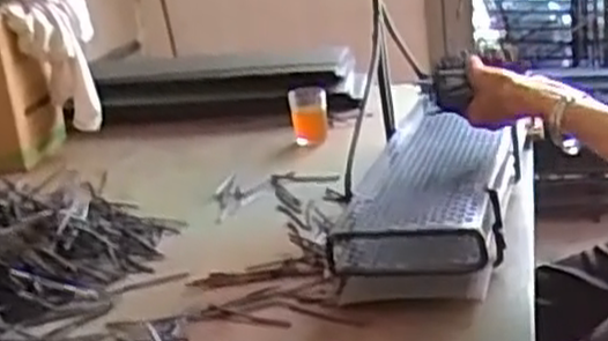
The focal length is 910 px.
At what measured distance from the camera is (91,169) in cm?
146.6

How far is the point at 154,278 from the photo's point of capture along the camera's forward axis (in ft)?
3.409

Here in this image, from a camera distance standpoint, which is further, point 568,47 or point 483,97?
point 568,47

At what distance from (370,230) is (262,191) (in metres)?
0.398

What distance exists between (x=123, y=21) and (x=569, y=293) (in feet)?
6.118

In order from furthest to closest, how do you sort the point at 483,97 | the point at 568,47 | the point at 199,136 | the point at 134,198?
the point at 568,47 > the point at 199,136 > the point at 134,198 > the point at 483,97

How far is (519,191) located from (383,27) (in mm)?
273

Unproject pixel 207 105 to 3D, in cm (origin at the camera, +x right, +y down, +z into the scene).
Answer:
(-16.1, -10.9, 156.0)

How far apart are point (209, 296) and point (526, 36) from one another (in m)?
2.089

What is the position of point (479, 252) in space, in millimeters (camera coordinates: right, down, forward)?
(163, 76, 836)

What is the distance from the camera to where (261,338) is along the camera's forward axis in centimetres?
85.6

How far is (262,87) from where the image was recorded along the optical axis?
153.4 centimetres

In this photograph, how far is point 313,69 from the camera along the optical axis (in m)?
1.537

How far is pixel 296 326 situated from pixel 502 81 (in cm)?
32.0

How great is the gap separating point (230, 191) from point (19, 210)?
0.302m

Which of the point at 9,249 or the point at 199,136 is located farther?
the point at 199,136

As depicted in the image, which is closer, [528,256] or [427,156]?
[528,256]

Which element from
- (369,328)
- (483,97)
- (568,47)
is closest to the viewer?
(369,328)

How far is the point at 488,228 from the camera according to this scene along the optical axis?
2.910ft

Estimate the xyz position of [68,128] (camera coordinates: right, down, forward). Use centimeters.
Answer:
(-39.4, -7.1, 159.0)

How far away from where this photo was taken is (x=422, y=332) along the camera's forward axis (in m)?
0.813

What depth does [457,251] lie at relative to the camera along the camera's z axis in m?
0.840

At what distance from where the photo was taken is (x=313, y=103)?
4.501ft
